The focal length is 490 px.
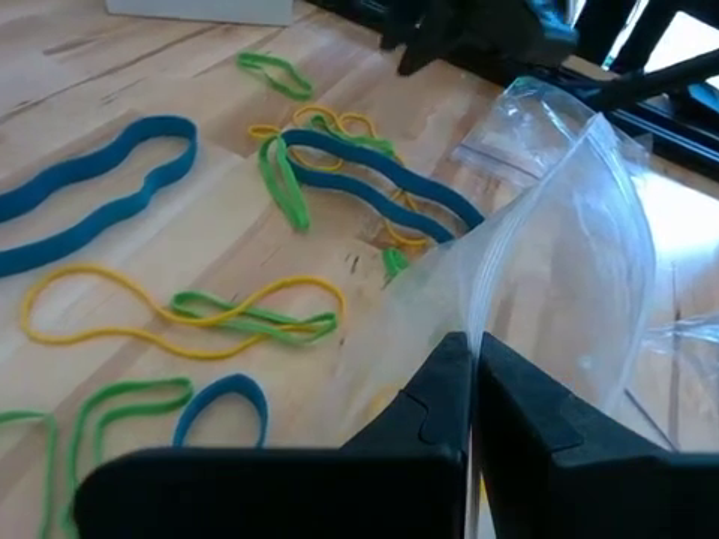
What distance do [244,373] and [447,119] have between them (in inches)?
11.89

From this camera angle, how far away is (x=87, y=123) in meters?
0.334

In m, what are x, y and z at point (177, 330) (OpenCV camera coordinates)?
(-0.087, 0.029, 0.244)

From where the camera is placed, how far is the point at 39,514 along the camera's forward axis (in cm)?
18.5

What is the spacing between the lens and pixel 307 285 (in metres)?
0.278

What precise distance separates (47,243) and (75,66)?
0.606ft

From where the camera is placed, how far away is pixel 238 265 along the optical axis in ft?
0.911

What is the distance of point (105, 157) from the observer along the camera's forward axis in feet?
1.012

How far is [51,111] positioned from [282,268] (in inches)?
7.57

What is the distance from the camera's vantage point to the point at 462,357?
0.088m

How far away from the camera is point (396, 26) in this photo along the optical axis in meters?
0.345

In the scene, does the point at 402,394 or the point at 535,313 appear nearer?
the point at 402,394

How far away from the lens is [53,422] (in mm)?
206

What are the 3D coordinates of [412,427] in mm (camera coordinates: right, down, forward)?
(7, 21, 63)

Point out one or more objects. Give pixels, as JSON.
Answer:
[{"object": "bag", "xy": [557, 285]}]

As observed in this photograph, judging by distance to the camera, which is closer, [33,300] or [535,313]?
[33,300]

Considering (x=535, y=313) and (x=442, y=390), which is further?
(x=535, y=313)

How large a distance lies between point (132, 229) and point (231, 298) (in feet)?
0.233
